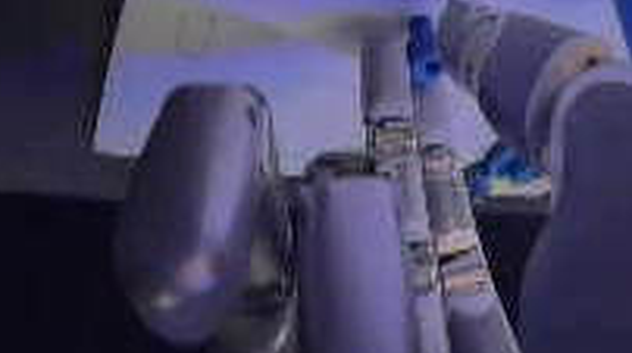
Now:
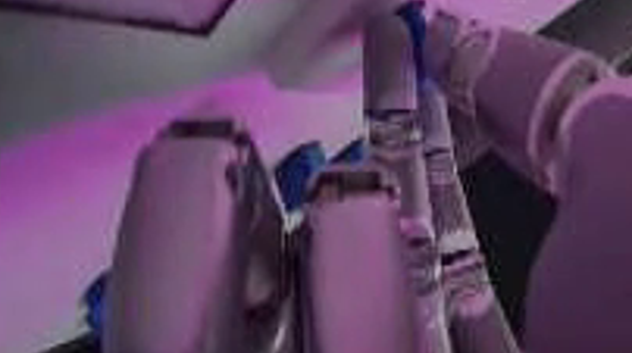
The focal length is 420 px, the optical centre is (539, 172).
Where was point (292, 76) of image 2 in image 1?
out of view
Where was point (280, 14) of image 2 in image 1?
out of view
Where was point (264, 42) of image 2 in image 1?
out of view
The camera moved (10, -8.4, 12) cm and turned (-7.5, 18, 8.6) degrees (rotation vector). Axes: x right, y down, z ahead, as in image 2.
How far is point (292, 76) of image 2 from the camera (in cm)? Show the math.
Match in image 1: out of view, so can't triangulate
Estimated depth ≈ 11.8 cm
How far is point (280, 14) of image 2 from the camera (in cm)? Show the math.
Match in image 1: out of view, so can't triangulate
Estimated depth ≈ 9.2 cm
